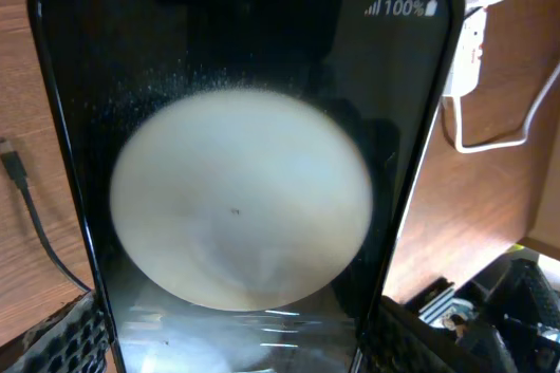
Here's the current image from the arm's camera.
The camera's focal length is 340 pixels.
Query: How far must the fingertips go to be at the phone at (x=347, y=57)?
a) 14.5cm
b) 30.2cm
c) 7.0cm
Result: c
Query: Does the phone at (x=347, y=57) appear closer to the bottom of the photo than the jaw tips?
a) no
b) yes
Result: a
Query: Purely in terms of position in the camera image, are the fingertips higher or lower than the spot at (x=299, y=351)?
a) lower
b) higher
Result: b
